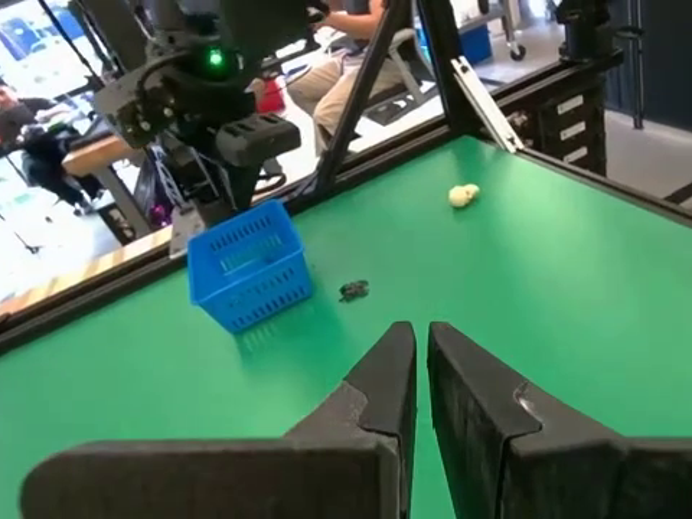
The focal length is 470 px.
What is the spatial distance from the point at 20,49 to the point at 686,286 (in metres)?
3.897

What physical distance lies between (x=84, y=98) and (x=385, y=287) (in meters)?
3.527

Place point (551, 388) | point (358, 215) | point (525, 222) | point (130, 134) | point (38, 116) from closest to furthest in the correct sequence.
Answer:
point (551, 388), point (130, 134), point (525, 222), point (358, 215), point (38, 116)

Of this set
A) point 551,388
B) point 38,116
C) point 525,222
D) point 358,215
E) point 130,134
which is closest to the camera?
point 551,388

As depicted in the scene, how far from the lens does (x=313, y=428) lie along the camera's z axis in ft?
0.198

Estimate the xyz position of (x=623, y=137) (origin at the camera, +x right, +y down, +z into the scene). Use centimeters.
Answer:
(127.8, -56.1, 206.1)

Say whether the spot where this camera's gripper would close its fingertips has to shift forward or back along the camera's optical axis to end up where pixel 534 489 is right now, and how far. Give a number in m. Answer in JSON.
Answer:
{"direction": "back", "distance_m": 0.060}

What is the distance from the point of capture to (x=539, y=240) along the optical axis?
0.422 meters

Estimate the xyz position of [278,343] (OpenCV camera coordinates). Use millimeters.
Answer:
(-61, 77, 432)

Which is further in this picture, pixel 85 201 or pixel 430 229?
pixel 85 201

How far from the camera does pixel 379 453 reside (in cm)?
3.5

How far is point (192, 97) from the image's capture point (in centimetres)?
37.9

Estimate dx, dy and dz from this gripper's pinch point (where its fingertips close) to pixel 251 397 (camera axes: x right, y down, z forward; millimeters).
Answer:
(-94, 93, 279)

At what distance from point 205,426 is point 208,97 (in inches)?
10.37

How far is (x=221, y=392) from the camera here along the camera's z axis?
40.3 centimetres

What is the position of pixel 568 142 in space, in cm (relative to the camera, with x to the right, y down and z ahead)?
(34.3, -18.1, 69.7)

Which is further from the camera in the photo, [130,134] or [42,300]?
[42,300]

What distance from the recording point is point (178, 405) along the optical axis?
409 millimetres

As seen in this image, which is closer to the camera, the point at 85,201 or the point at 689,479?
the point at 689,479

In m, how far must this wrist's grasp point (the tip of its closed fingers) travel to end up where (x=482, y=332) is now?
0.265

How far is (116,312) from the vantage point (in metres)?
0.596

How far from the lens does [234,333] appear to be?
0.469 meters

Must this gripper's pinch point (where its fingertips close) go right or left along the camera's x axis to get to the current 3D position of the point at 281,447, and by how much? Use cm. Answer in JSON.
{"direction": "left", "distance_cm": 2.2}

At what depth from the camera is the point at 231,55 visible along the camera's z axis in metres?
0.375

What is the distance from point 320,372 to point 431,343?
29.9cm

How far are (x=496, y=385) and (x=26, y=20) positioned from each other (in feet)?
12.984

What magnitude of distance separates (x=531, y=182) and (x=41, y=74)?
3.663m
